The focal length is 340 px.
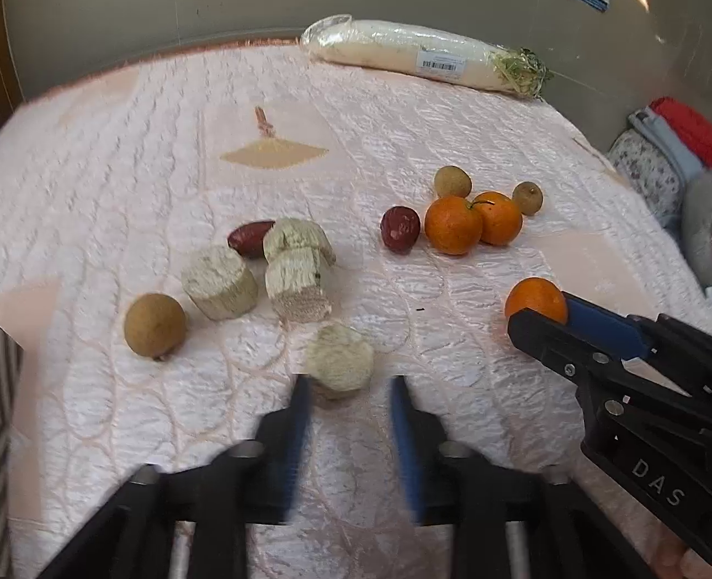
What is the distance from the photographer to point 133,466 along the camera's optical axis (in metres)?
0.100

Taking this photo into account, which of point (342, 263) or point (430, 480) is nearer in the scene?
point (430, 480)

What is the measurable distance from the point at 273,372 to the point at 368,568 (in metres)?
0.088

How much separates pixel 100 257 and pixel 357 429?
16.7cm

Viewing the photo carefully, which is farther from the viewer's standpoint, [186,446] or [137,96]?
[137,96]

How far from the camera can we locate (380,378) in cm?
14.0

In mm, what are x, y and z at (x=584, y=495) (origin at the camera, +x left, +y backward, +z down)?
(-54, -55, 47)

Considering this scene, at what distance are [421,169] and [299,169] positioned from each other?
0.292ft

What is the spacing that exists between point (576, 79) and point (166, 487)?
1.201 meters

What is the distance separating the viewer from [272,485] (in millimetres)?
67

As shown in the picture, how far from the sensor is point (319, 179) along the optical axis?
0.699ft

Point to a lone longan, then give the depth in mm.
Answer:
(154, 325), 117 mm

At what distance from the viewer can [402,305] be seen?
0.537 ft

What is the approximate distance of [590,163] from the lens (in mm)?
314

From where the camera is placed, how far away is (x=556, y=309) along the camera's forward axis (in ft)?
0.448

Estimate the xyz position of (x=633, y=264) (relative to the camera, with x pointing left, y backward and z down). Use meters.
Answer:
(-0.239, -0.220, -0.025)

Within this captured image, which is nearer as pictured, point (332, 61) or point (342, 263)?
point (342, 263)

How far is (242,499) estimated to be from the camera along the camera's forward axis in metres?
0.060
